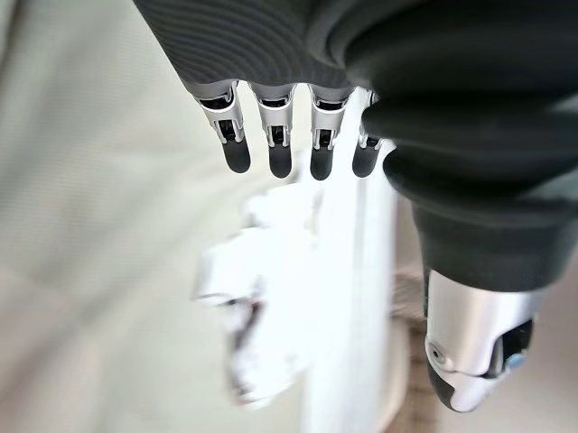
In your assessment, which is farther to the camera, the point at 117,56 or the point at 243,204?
the point at 243,204

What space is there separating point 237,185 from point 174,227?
11.6 centimetres

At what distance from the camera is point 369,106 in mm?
68

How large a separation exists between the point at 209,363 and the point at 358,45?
0.414 m

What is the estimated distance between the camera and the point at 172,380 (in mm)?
348

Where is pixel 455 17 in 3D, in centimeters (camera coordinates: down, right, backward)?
(-3.2, 2.3, -4.3)

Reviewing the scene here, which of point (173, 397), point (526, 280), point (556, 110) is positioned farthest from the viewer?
point (173, 397)

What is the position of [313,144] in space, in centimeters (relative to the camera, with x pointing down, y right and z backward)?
(-5.4, 0.9, -17.0)

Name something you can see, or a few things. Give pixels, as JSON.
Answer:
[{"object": "white garment", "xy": [263, 307]}]

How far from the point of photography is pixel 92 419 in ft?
0.954

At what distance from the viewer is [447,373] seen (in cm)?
8.7

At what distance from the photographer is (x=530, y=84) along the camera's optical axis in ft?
0.147

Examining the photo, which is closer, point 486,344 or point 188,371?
point 486,344

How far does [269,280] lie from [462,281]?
394 mm

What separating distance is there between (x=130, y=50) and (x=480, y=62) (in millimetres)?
378

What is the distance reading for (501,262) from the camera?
62 millimetres

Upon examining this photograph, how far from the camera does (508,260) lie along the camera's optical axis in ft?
0.200

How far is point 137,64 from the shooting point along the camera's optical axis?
1.025 ft
